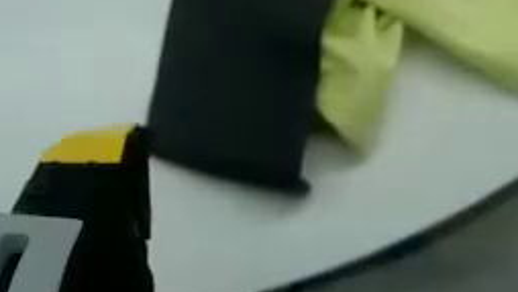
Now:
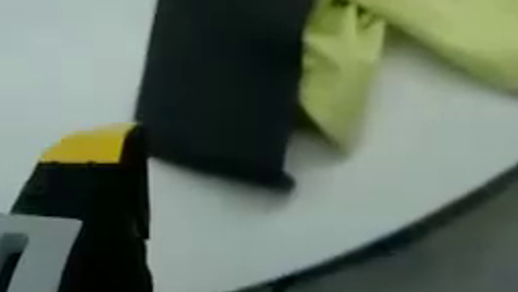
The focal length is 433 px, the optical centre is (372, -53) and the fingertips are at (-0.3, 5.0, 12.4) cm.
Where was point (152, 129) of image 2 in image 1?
[160, 131]
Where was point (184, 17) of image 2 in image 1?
[199, 17]
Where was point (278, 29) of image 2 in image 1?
[294, 28]
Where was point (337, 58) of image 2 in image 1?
[355, 60]
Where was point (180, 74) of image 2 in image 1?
[194, 76]
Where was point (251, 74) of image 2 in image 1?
[268, 76]
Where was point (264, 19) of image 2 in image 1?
[280, 17]
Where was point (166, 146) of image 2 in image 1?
[179, 149]
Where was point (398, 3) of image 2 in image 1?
[416, 3]
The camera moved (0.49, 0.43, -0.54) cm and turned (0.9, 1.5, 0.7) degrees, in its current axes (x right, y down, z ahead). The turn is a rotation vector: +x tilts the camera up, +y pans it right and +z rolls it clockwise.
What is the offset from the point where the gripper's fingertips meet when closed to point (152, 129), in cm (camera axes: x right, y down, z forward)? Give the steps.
In image 1: (160, 131)
Lens distortion: large, but it mostly cancels out here
Corrected for the turn = (160, 131) rotated by (-0.9, -1.5, -0.7) degrees = (147, 144)
Shift in y = 144 - 129 = 15 px
Pixels from centre = 144 - (-53) = 197 px
Depth = (focal length * move down - pixels from centre * move ahead) / shift = (433 * 0.43 - 197 * (-0.54)) / 15 = (186.19 - (-106.38)) / 15 = 292.57 / 15 = 19.5 cm
Right of the camera ≈ -11.8 cm
Down from the camera ≈ 9.7 cm
Offset = (right, down, depth) - fingertips = (-11.8, 9.7, 19.5) - (-0.3, 5.0, 12.4) = (-11.5, 4.7, 7.1) cm
Is that point where the fingertips would close? no
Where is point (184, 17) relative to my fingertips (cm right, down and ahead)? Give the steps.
In image 1: (199, 17)
Lens distortion: too large to triangulate
Depth by eye ≈ 25.3 cm
Right of the camera ≈ -11.9 cm
Down from the camera ≈ 4.4 cm
Offset = (right, down, depth) - fingertips = (-11.9, 4.4, 25.3) - (-0.3, 5.0, 12.4) = (-11.6, -0.6, 12.9) cm
Is that point where the fingertips would close? no
